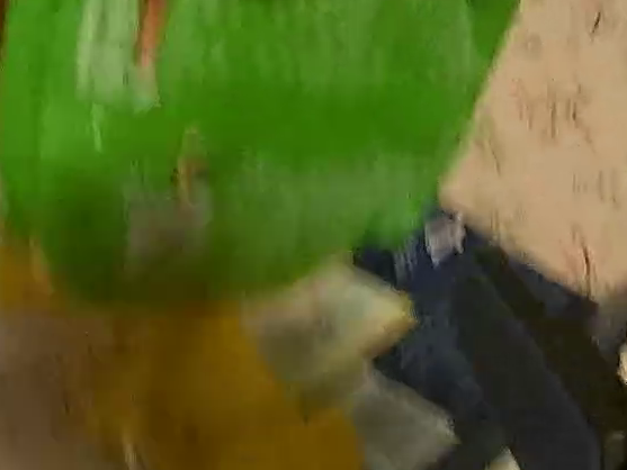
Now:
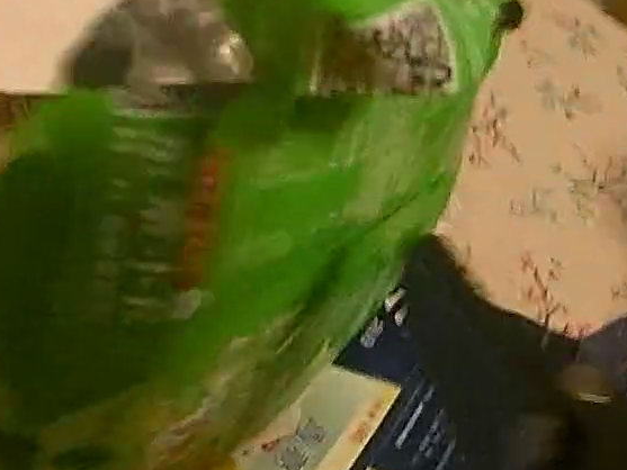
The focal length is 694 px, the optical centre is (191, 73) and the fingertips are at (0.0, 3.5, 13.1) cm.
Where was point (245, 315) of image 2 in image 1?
[196, 125]
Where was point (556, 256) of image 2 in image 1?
[607, 236]
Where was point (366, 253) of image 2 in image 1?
[345, 138]
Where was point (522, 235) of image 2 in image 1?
[578, 211]
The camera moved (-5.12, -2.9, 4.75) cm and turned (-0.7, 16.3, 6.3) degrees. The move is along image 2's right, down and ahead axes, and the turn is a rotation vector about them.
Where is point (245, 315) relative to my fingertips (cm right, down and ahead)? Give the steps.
Match in image 1: (196, 125)
Lens distortion: small
Without the rotation = (196, 125) rotated by (0.7, -16.3, -6.3) degrees = (0, 129)
Shift in x = 0 − 245 = -245 px
Pixels from centre = 0 − 191 = -191 px
Depth = (focal length × move right − pixels from centre × move ahead) ÷ shift = (694 × (-5.12) − (-191) × 4.75) ÷ (-245) = (-3553.28 − (-907.25)) ÷ (-245) = -2646.03 ÷ (-245) = 10.8 cm
Right of the camera ≈ 0.9 cm
Down from the camera ≈ 4.0 cm
Offset = (right, down, depth) − fingertips = (0.9, 4.0, 10.8) − (0.0, 3.5, 13.1) = (0.9, 0.5, -2.3) cm
Between the fingers? yes
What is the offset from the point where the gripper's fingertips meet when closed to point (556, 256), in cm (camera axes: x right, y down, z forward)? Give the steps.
Match in image 1: (607, 236)
Lens distortion: too large to triangulate
Depth ≈ 29.0 cm
Right of the camera ≈ 17.4 cm
Down from the camera ≈ 8.8 cm
Offset = (right, down, depth) − fingertips = (17.4, 8.8, 29.0) − (0.0, 3.5, 13.1) = (17.4, 5.3, 15.9) cm
Between the fingers? no
